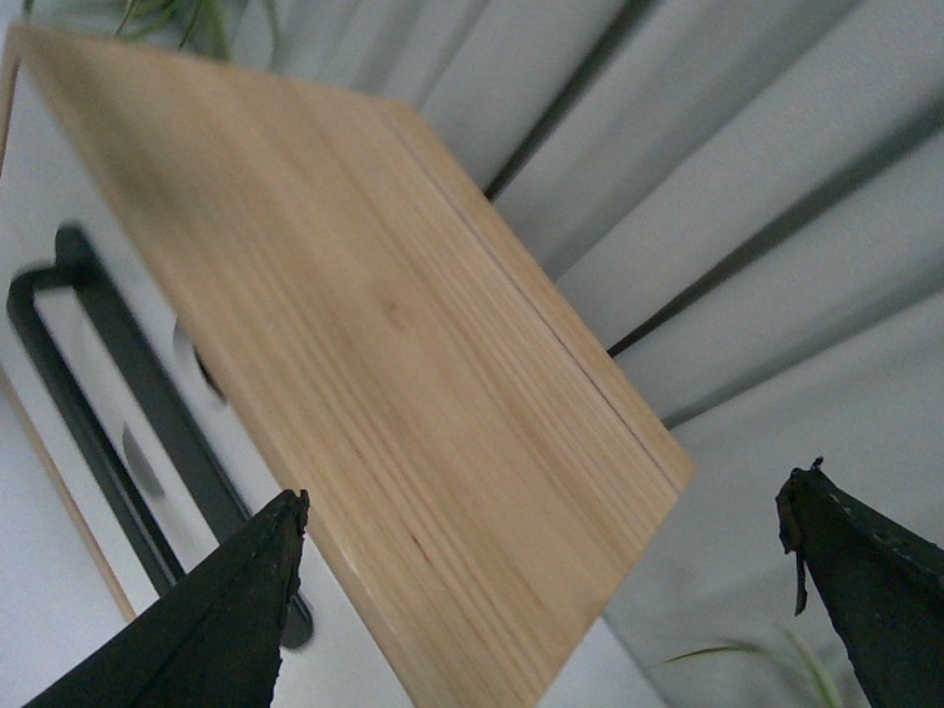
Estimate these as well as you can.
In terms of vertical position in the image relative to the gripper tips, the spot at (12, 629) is further down.
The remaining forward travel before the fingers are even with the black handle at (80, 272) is 162 mm.
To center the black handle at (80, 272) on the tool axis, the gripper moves 179 mm to the left and 24 mm down.
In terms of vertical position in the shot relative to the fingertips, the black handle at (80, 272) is further up.
